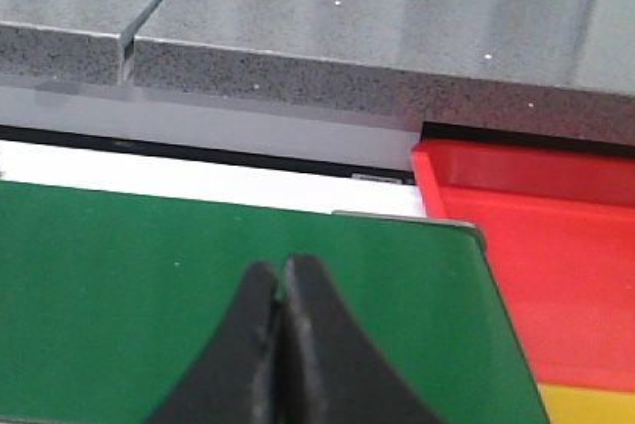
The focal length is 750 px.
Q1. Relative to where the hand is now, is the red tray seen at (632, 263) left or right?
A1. right

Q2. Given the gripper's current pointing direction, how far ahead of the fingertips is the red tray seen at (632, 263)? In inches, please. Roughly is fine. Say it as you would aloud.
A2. thirteen inches

